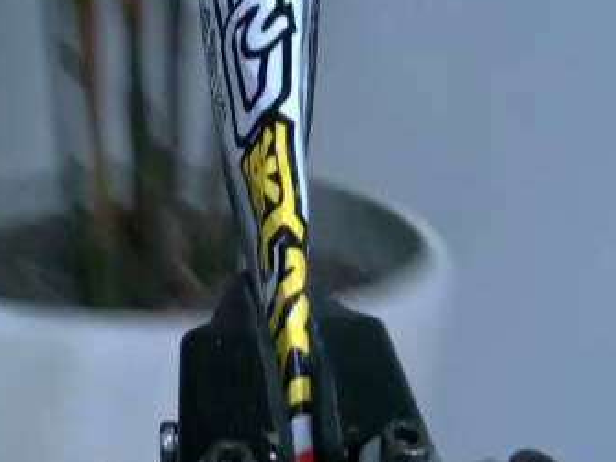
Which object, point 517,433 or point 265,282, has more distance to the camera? point 517,433
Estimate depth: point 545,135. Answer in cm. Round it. 75 cm
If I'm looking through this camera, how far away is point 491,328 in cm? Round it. 78 cm
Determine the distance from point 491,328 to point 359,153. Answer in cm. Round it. 23 cm
